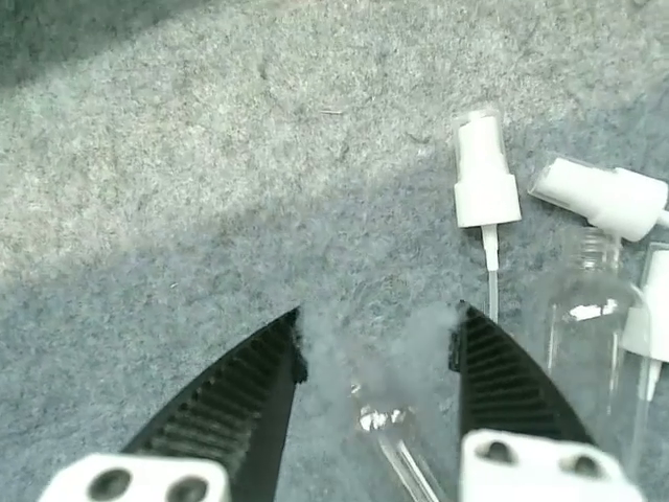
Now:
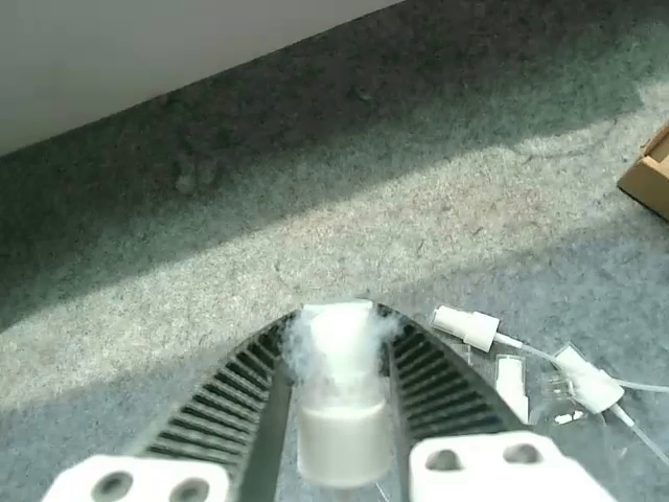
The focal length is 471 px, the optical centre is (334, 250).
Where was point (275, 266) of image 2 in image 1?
[260, 68]
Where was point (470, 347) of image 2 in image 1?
[603, 221]
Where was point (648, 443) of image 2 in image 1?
out of view
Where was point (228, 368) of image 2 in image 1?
on the gripper
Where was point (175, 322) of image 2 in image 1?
[93, 173]
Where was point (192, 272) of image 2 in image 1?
[112, 80]
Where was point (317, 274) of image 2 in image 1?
[336, 86]
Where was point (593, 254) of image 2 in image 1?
out of view
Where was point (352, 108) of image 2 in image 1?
out of view
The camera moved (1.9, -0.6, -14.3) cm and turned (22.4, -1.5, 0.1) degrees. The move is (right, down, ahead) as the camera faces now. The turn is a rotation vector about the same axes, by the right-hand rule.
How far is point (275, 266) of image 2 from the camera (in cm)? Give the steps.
Same point in image 1: (260, 68)
Lens distortion: small
Corrected for the turn = (260, 68) rotated by (-22.4, 1.5, -0.1) degrees = (277, 261)
Parallax in y = 261 - 266 = -5 px, too small to triangulate
Estimated depth ≈ 35.1 cm
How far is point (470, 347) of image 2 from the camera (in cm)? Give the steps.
Same point in image 1: (603, 221)
Lens distortion: small
Corrected for the turn = (603, 221) rotated by (-22.4, 1.5, -0.1) degrees = (635, 412)
Parallax in x = 635 - 470 = 165 px
Pixels from centre = 635 - 334 = 301 px
Depth = (focal length * move right - pixels from centre * move ahead) / parallax = (471 * 1.9 - 301 * (-14.3)) / 165 = (894.9 - (-4304.3)) / 165 = 5199.2 / 165 = 31.5 cm
